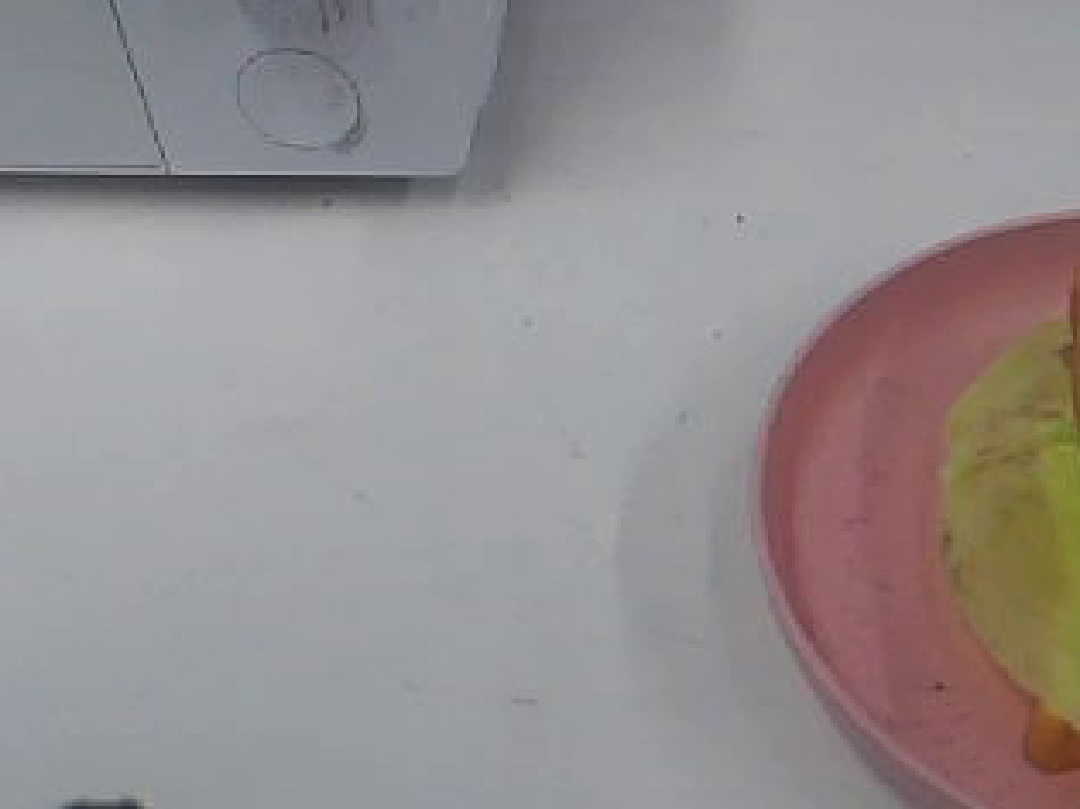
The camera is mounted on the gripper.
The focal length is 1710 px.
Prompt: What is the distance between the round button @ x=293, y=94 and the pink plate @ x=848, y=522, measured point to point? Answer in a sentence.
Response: The estimated distance from the pink plate @ x=848, y=522 to the round button @ x=293, y=94 is 0.21 m.

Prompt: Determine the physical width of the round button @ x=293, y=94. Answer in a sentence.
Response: The round button @ x=293, y=94 is roughly 0.04 m across.

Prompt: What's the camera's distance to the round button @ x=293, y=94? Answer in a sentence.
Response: From the viewpoint of this photo, the round button @ x=293, y=94 is 0.50 m away.

